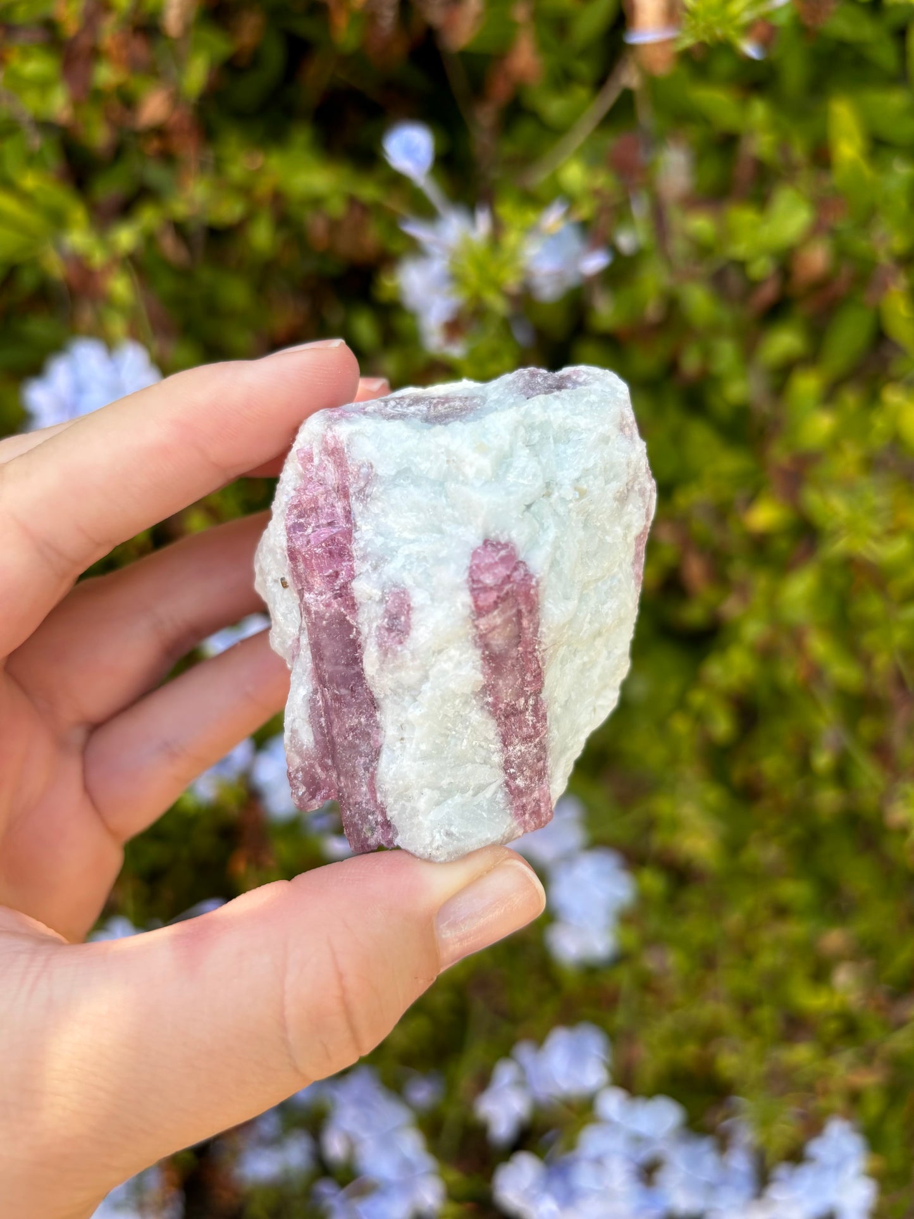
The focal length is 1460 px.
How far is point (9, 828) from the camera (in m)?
0.378
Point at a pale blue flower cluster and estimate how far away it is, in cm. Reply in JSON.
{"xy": [457, 229], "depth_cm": 40.2}
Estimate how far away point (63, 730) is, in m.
0.405
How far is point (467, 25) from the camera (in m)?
0.398
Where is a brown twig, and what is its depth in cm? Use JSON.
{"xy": [584, 122], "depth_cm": 41.3}
